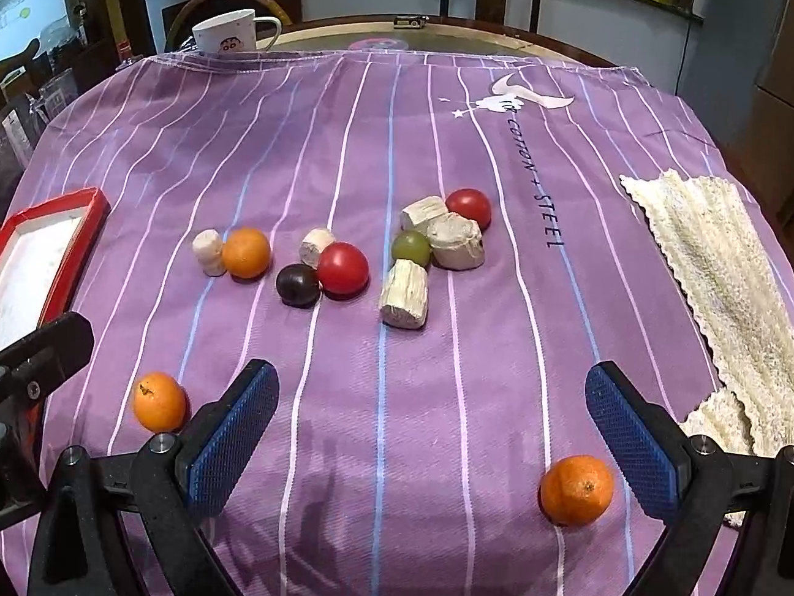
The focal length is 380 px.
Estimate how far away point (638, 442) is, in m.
0.07
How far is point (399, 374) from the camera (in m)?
0.20
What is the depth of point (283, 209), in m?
0.28
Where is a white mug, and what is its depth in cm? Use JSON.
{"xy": [231, 32], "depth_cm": 41.4}
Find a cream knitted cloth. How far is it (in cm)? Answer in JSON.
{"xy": [739, 330], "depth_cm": 20.2}
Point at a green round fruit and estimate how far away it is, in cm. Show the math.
Location: (408, 244)
Opposite edges: (392, 241), (431, 252)
Size in the image = √((431 − 392)² + (252 − 241)²) = 41 px
Real size ≈ 2.5 cm
Distance from the camera = focal length × real size ÷ size in the image = 380 × 2.5 ÷ 41 = 23.2 cm
